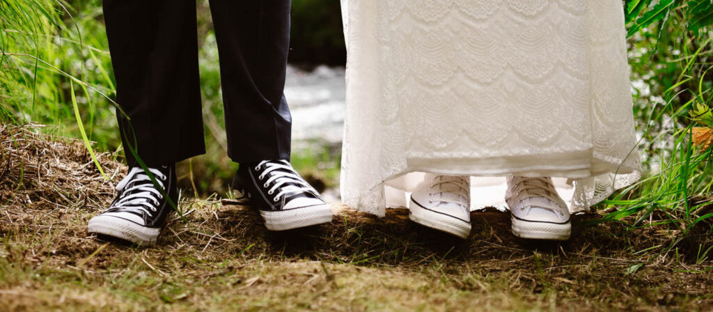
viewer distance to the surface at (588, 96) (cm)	119.5
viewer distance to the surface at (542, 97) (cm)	118.8
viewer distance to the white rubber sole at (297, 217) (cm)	121.0
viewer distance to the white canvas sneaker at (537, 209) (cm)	125.4
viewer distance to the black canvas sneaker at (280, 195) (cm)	123.7
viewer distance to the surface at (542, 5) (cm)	117.4
